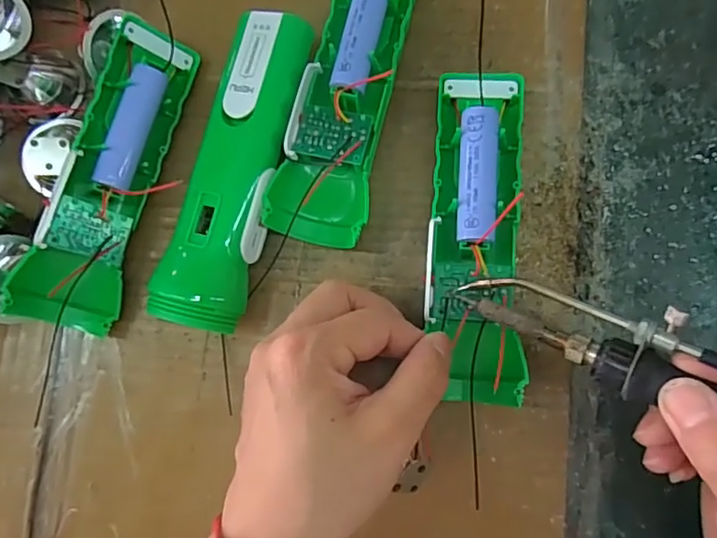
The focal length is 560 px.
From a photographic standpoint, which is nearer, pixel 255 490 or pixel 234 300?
pixel 255 490

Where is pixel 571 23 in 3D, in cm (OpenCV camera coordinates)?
(10.9, -12.5, 28.0)

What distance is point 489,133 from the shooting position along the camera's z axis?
25.7cm

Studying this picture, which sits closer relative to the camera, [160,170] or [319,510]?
[319,510]

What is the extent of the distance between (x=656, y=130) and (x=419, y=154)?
4.75 inches

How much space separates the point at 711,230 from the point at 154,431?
0.991 feet

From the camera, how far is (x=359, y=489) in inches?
7.85

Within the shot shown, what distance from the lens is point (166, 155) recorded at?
0.985ft

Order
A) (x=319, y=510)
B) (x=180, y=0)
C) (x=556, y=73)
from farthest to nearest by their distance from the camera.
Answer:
(x=180, y=0) > (x=556, y=73) > (x=319, y=510)

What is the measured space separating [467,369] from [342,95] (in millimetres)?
145

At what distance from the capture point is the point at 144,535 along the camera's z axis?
0.955 ft

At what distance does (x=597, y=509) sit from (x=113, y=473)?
24.7 centimetres

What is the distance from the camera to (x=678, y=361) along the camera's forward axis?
204 mm

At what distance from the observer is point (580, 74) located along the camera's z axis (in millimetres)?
279

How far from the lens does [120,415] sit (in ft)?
0.976

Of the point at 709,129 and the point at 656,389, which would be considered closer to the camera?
the point at 656,389

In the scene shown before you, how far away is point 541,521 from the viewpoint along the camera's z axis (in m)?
0.265

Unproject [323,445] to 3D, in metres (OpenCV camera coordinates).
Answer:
(-0.012, 0.062, 0.197)

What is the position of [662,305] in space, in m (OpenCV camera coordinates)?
(0.150, 0.018, 0.271)

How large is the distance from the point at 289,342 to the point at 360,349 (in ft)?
0.095

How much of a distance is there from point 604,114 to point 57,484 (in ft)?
1.118

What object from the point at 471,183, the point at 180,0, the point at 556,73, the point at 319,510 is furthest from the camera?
the point at 180,0

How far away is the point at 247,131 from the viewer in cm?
27.4
